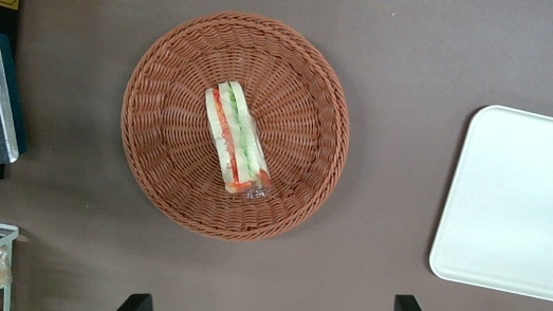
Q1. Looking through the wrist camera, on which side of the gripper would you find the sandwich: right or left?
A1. left

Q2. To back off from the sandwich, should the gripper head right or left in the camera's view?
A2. right

